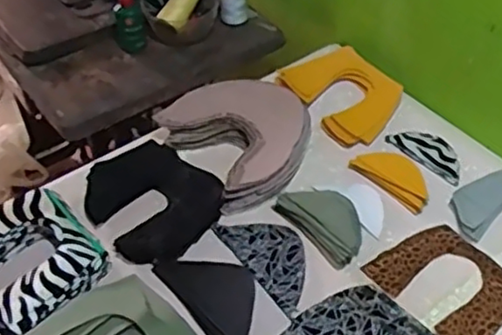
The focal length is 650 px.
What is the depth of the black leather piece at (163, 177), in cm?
79.6
